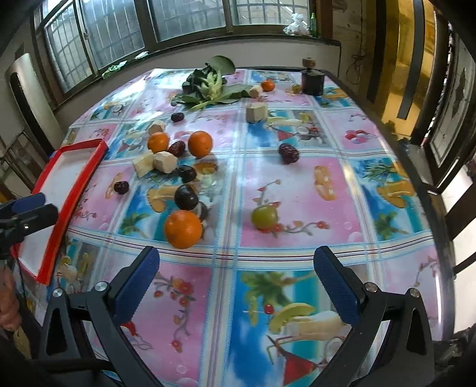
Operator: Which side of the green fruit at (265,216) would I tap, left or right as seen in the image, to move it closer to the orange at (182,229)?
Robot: Right.
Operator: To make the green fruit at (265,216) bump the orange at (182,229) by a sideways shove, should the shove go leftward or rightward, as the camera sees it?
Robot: Leftward.
